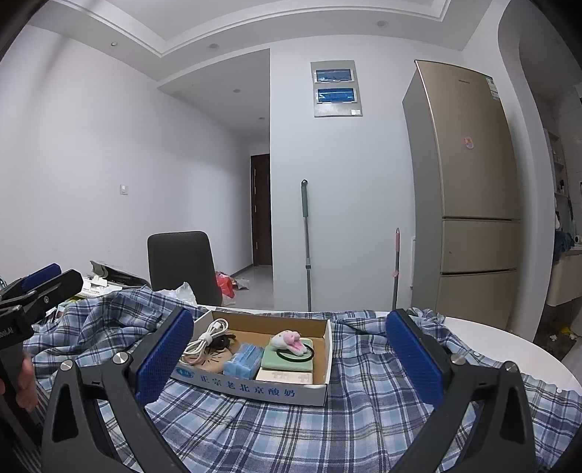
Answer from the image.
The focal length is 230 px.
proximity winner the surface at (x=107, y=186) vs the pale blue packet at (x=245, y=361) - the pale blue packet at (x=245, y=361)
the blue checked cloth at (x=363, y=415) vs the shallow cardboard box at (x=252, y=389) farther - the shallow cardboard box
the surface at (x=276, y=169) or the surface at (x=221, y=348) farther away - the surface at (x=276, y=169)
straight-line distance the surface at (x=282, y=301) to the shallow cardboard box at (x=252, y=389) - 1.337 m
distance camera to the surface at (x=266, y=99) - 2.484 m
measured distance the blue checked cloth at (x=363, y=415) to the pale blue packet at (x=245, y=361) - 0.175 m
the surface at (x=282, y=301) observed depth - 1.538 m
spatial distance the surface at (x=266, y=99) to the surface at (x=221, y=348) - 2.891 m
